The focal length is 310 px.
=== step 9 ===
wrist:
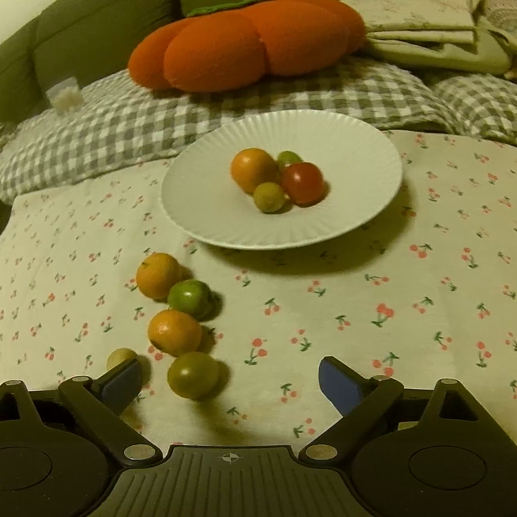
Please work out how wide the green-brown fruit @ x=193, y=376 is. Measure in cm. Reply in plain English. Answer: 3.0 centimeters wide.
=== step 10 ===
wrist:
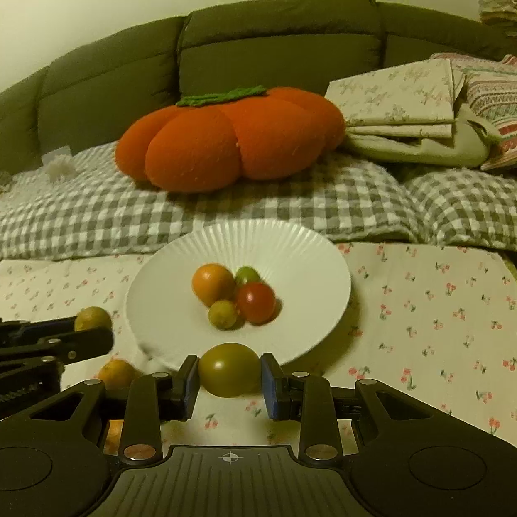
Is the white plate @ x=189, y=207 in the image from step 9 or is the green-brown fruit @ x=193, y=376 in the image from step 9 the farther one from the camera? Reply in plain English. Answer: My answer is the white plate.
